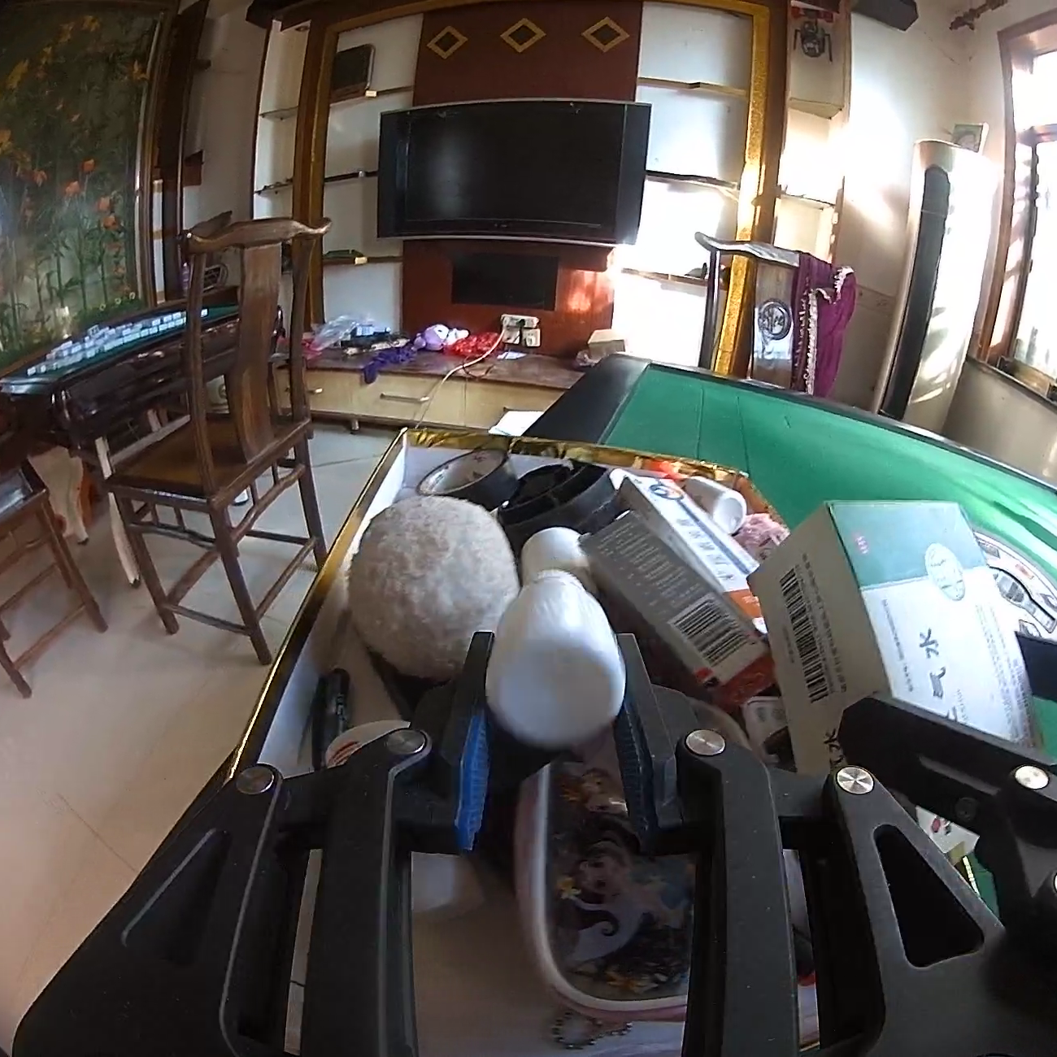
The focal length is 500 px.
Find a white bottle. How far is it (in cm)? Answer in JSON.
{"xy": [554, 676], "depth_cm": 9.4}
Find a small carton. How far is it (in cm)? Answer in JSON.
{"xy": [703, 644], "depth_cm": 15.8}
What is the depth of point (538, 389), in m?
2.00
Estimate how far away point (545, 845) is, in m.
0.10
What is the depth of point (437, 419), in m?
2.15
